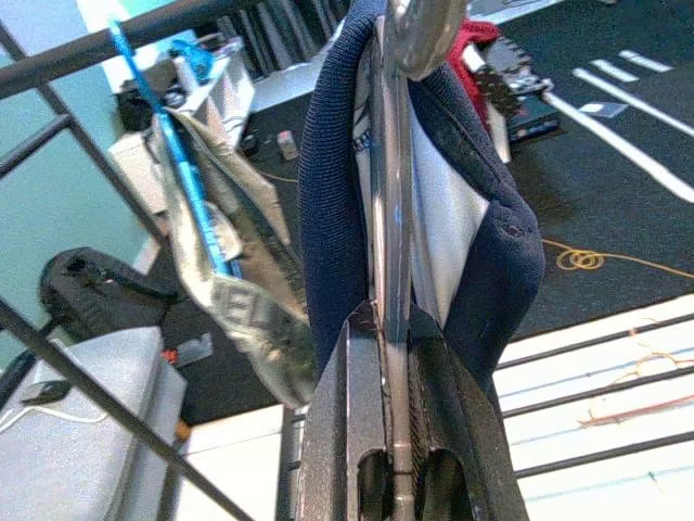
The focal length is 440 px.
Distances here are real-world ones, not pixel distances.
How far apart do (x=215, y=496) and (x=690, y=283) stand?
43.79 inches

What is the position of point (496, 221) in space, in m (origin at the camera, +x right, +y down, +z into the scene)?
(0.040, -0.009, 0.117)

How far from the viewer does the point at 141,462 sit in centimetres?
87.9

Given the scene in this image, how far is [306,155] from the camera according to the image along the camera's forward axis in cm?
11.3

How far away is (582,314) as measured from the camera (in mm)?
1055

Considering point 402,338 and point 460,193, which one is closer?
point 402,338

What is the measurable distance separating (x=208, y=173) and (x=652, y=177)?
1463 millimetres

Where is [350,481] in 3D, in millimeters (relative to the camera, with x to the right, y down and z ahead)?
(1, 31, 61)

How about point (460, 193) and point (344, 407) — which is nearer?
point (344, 407)

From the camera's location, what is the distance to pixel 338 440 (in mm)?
68

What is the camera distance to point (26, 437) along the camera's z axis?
86.1 cm

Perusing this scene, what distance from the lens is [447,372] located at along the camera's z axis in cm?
7.6

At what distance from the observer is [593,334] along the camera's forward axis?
1.008m

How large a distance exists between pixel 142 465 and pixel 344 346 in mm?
978

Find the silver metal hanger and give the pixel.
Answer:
(390, 217)

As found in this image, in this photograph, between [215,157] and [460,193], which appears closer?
[460,193]

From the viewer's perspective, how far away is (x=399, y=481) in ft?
0.224
